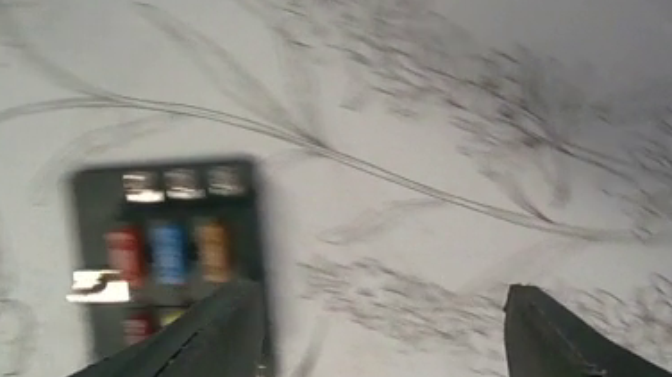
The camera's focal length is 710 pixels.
(1) How far apart are the fingertips and the fuse box at (165, 251), in cm? Leave out the unit.
Solution: 10.7
